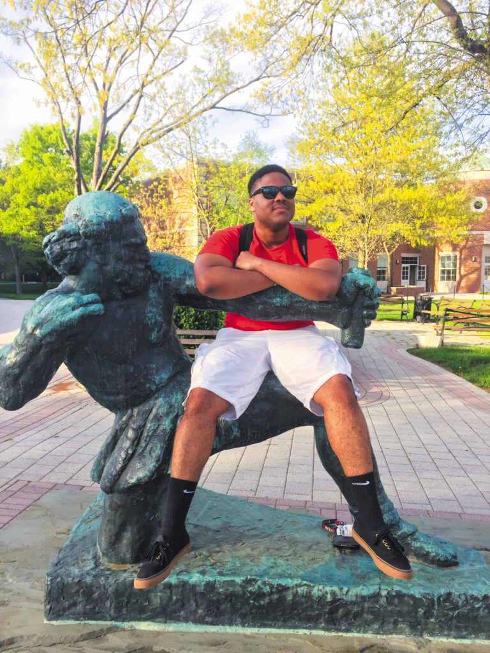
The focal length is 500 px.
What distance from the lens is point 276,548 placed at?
2131 mm

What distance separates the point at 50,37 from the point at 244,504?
20.7ft

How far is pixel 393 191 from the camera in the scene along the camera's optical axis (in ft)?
56.7

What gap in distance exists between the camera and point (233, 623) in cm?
191

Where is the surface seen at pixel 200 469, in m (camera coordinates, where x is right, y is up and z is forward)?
(-0.16, -0.53, 1.82)

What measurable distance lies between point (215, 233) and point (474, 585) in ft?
5.66

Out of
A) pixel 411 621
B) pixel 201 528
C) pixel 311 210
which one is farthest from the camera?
pixel 311 210

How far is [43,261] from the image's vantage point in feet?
97.9

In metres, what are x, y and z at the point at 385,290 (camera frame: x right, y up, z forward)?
(8.02, 2.05, 28.30)

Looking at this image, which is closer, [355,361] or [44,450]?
[44,450]

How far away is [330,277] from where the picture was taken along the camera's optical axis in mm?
1858

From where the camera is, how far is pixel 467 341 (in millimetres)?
12156

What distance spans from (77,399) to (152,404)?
15.9 feet

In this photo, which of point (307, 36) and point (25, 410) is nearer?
point (25, 410)

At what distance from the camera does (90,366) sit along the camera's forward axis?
196cm

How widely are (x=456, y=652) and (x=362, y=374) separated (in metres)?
6.47

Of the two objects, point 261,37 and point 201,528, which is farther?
point 261,37

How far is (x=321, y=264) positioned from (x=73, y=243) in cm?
95

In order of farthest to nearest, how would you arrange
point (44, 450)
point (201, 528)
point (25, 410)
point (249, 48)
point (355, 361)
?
point (355, 361)
point (249, 48)
point (25, 410)
point (44, 450)
point (201, 528)

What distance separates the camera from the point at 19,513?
3104 mm

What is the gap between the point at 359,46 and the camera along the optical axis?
8734mm

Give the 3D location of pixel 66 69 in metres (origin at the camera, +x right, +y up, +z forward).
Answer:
(-2.33, 3.35, 6.46)

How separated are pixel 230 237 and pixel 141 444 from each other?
918mm
